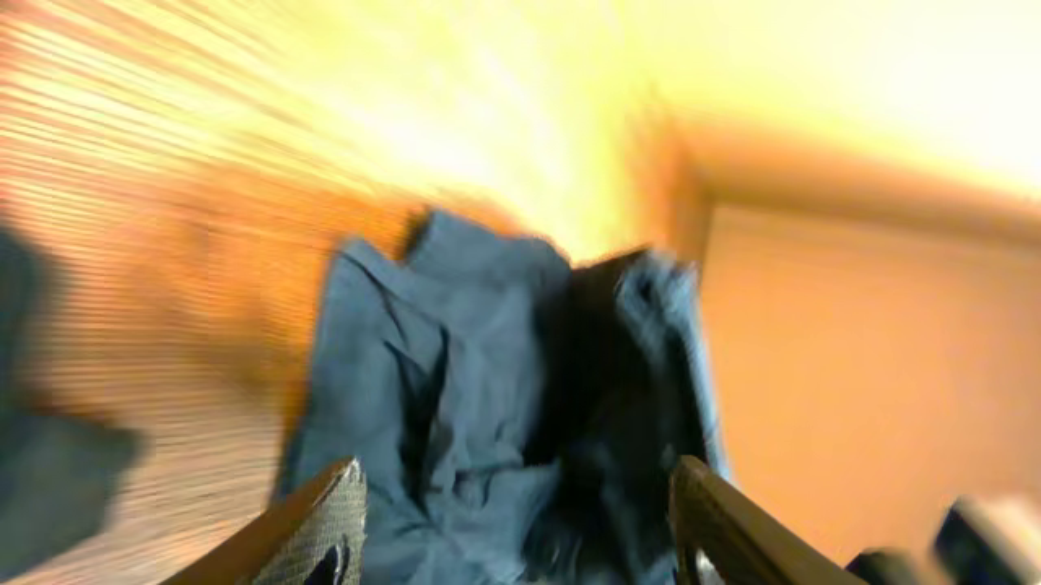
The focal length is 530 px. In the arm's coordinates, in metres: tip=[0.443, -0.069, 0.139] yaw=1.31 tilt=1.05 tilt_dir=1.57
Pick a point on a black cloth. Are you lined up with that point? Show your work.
Black cloth: pixel (511, 392)
Where the gripper would land if lowered vertically: (115, 336)
Offset right in the picture ≈ 0.198 m
Offset up in the picture ≈ -0.088 m
Picture right, in the arm's axes = (cos(yaw), sin(yaw)) = (cos(1.31), sin(1.31)) = (0.258, 0.966)
Picture up, in the arm's axes = (-sin(yaw), cos(yaw)) = (-0.966, 0.258)
Move = offset right × picture right + offset up × picture up = 0.198 × (0.258, 0.966) + (-0.088) × (-0.966, 0.258) = (0.136, 0.169) m
Target = tip + move = (0.443, -0.069) + (0.136, 0.169) = (0.579, 0.100) m
Distance to move = √(0.136² + 0.169²) = 0.217 m
Lined up (within 0.02 m)? 0.217 ≥ 0.02, so no
